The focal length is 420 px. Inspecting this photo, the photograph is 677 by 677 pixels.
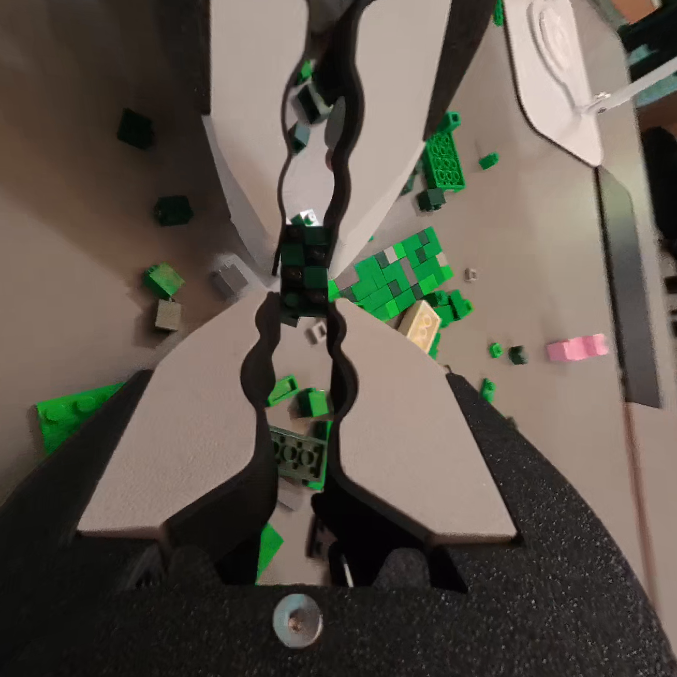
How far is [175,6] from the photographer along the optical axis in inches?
4.15

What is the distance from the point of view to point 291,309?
0.138m

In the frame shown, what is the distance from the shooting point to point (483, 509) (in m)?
0.069

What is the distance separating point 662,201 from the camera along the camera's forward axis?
1.838 metres

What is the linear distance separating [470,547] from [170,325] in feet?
0.359

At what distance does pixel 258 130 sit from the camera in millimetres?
123

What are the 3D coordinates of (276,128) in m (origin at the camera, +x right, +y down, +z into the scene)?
(-0.019, -0.063, 0.123)

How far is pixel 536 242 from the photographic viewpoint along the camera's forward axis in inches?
13.60

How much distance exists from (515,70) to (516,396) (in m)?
0.281

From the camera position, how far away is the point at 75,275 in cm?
12.5

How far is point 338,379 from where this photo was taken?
0.103 metres

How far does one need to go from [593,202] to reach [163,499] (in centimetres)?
50.0

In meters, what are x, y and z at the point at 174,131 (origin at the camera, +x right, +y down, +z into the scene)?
(-0.064, -0.080, 0.156)

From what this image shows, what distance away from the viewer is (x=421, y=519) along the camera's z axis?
0.066 meters

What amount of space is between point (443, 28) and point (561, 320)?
28.0cm

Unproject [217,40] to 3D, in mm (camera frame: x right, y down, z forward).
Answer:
(-34, -82, 111)
